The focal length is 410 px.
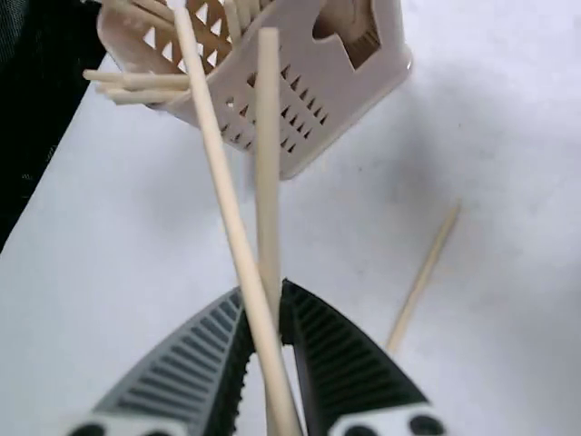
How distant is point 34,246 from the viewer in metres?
0.437

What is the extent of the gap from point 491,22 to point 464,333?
0.212 m

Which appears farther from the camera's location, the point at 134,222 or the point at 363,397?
the point at 134,222

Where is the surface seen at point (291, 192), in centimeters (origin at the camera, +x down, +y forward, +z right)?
(-1.6, 31.9, 0.8)

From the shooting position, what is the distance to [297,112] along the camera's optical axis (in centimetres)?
26.0

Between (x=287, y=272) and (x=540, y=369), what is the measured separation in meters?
0.180

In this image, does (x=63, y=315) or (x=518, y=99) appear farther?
(x=63, y=315)

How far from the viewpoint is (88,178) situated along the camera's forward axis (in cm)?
40.7

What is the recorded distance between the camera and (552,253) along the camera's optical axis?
0.873ft

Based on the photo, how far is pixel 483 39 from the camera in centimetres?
28.2

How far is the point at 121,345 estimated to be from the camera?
385 mm

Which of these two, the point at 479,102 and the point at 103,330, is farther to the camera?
the point at 103,330

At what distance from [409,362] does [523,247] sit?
10.9 cm

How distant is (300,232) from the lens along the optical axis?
12.47 inches

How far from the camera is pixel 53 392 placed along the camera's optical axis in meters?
0.419

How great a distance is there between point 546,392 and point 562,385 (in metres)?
0.011

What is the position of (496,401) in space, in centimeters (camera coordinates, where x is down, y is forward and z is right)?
(12.4, 27.2, 14.2)

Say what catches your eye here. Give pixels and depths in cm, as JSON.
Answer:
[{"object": "basket", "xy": [319, 101], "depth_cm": 26.3}]
